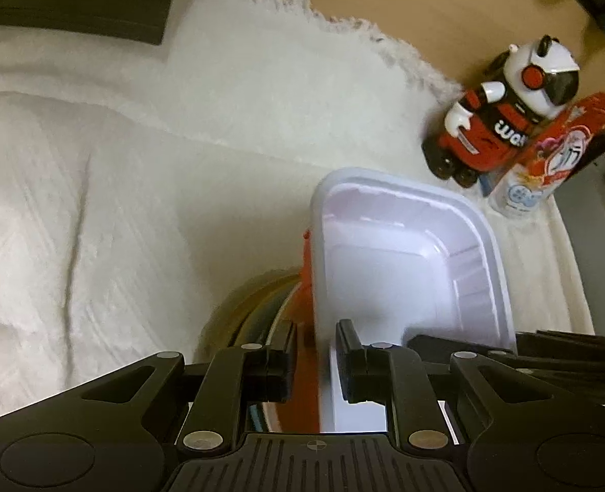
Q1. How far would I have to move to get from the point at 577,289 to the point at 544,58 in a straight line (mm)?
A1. 360 millimeters

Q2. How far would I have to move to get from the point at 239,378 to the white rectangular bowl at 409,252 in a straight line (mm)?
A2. 130 millimeters

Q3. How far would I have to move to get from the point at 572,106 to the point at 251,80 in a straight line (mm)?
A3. 358 millimeters

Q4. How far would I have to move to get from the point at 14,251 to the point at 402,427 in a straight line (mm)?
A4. 271 millimeters

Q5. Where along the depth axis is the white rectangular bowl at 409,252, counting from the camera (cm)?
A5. 19.1 centimeters

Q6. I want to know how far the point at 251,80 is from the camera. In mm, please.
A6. 353 millimeters

